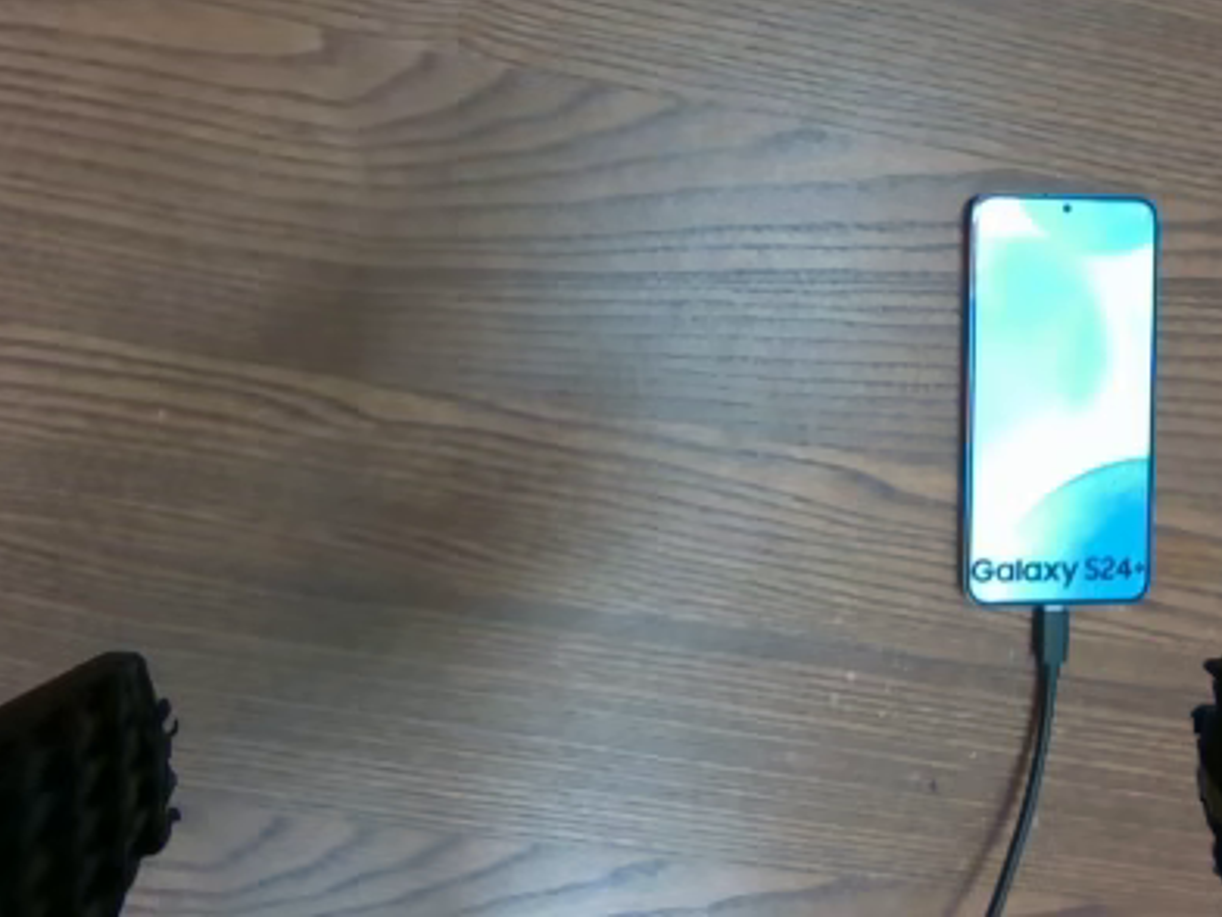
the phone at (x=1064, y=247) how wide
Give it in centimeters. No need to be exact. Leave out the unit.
7
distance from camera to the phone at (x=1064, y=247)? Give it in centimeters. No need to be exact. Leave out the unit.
39
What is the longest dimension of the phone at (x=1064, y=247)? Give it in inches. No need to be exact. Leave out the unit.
6
